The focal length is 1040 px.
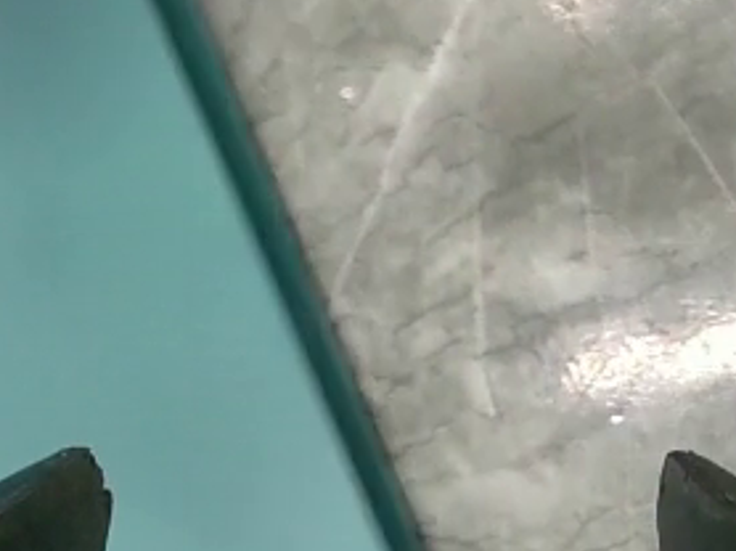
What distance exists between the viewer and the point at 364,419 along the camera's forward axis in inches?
8.41

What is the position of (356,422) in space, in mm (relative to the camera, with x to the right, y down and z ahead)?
(-2, 31, 215)

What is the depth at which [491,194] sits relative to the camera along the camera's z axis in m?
0.174

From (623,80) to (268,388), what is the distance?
4.39 inches

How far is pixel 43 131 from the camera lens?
0.828 feet

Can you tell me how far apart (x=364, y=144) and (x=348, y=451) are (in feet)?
0.224

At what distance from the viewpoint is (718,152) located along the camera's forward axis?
14.5 centimetres

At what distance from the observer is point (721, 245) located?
14.9cm

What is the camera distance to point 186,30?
0.686 feet

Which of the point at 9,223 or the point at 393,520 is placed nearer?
the point at 393,520

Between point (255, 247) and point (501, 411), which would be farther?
point (255, 247)

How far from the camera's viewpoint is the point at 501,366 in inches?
7.27

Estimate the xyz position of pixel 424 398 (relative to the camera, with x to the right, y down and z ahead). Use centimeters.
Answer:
(1.1, 2.4, 20.0)

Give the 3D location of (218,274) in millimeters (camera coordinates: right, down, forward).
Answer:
(-32, 0, 227)

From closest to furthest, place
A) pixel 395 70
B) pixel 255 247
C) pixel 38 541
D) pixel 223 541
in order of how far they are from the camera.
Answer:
pixel 38 541 → pixel 395 70 → pixel 255 247 → pixel 223 541

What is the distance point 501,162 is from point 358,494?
8.6cm

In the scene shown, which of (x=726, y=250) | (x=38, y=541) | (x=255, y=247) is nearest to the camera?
(x=38, y=541)

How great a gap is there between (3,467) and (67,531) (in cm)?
22.1

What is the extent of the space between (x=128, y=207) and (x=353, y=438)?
7.5 cm

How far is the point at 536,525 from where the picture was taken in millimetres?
192

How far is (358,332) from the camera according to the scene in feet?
0.676

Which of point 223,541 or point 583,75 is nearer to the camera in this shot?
point 583,75
